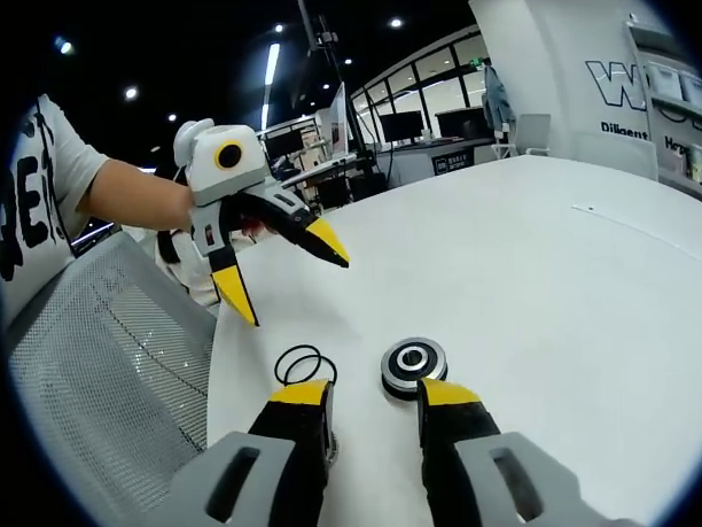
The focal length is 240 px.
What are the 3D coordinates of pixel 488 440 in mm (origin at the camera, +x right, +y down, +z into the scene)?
(36, 49, 45)

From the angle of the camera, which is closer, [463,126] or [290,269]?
[290,269]

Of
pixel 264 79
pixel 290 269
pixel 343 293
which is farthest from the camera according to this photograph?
pixel 264 79

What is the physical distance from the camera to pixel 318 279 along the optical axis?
312mm

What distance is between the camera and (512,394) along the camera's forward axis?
0.351ft

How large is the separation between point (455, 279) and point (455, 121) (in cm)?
312.5

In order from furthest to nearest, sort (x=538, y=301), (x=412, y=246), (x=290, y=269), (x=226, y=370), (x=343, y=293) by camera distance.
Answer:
(x=290, y=269) > (x=412, y=246) > (x=343, y=293) > (x=226, y=370) > (x=538, y=301)

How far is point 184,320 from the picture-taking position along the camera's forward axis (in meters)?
0.250

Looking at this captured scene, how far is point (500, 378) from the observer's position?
4.74 inches

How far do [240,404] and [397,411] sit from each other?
0.418ft

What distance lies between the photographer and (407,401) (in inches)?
5.19

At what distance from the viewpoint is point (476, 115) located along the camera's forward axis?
213.5 centimetres

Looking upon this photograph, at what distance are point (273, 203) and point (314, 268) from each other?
147mm

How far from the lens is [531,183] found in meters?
0.433

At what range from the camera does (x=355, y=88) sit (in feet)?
13.005

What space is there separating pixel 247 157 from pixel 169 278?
21.0 centimetres

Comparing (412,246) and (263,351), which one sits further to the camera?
(412,246)

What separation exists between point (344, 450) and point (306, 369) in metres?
0.080

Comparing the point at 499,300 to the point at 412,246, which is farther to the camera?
the point at 412,246

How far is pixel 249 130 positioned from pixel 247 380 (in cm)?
22.3

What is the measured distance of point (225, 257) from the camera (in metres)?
0.170

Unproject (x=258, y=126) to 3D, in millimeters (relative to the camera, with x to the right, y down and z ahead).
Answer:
(-1972, -2839, 4230)

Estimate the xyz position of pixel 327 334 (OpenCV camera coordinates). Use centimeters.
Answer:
(-2.2, 6.4, 21.3)
